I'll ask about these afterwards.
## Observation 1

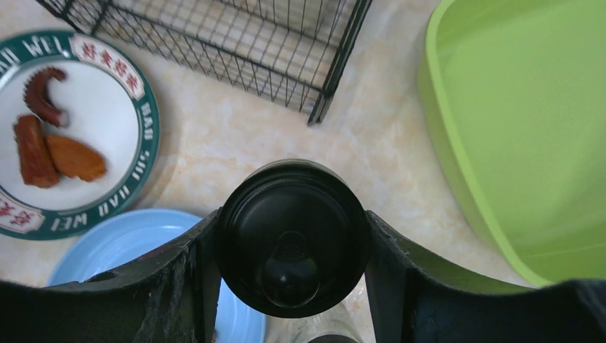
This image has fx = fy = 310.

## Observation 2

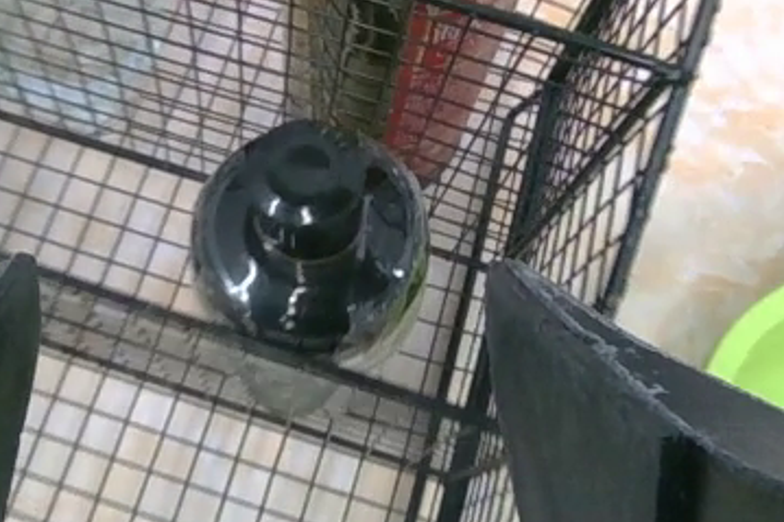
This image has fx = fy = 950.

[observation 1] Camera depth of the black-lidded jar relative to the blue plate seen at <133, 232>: closer.
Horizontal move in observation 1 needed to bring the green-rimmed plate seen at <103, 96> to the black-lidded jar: right.
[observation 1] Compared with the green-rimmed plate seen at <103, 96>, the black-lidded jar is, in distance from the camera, closer.
